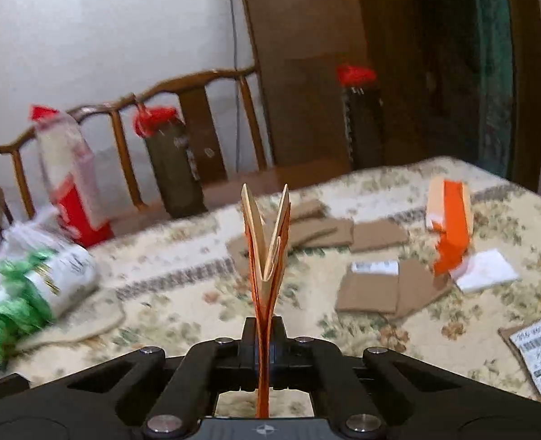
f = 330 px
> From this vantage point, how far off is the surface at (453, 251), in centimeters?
28.9 centimeters, roughly.
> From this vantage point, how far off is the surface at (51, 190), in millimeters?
It's about 463 millimeters away.
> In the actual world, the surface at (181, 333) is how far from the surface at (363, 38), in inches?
26.8 inches
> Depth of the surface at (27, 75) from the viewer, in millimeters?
Roughly 1038 millimeters from the viewpoint.
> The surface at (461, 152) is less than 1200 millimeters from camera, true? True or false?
true
